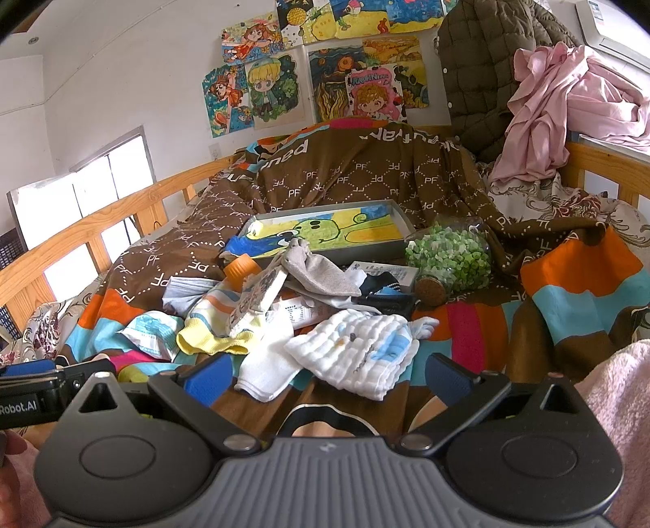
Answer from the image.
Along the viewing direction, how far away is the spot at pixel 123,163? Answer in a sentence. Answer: The spot at pixel 123,163 sits about 1555 millimetres away.
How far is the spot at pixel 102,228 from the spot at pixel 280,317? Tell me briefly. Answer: Straight line: 565 millimetres.
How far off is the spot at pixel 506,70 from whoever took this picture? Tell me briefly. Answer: Maybe 609 millimetres.
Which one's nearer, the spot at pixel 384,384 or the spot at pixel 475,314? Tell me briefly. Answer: The spot at pixel 384,384, it seems.
